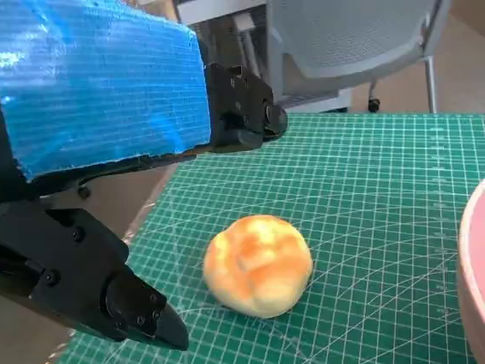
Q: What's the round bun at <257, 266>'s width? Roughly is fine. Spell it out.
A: Seven centimetres
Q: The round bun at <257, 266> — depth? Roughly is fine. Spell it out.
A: Twenty-two centimetres
